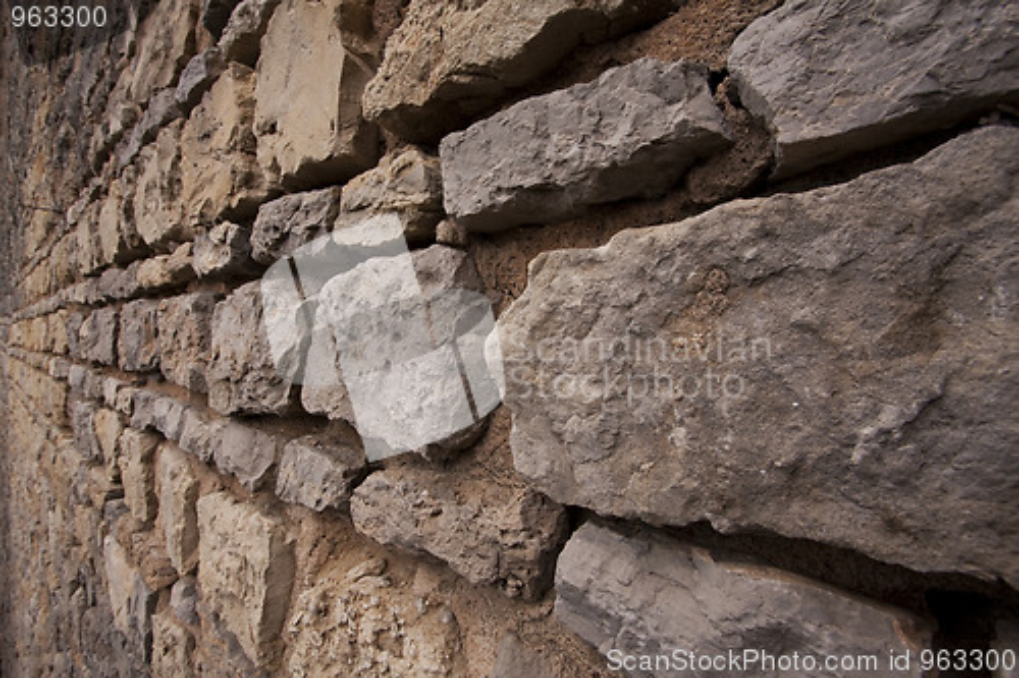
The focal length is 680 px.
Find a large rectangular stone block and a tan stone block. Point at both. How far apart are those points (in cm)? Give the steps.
Large rectangular stone block: pixel (581, 147), depth ≈ 50.5 cm
Tan stone block: pixel (245, 573), depth ≈ 88.2 cm
Difference across the image ≈ 59.8 cm
Depth difference = 88.2 - 50.5 = 37.7 cm
Total distance = √(difference across the image² + depth difference²) = √(59.8² + 37.7²) = 70.7 cm
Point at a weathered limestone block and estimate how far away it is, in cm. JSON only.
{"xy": [718, 609], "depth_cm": 44.0}
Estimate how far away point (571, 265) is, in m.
0.503
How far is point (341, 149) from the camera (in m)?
0.739
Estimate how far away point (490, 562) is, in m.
0.575
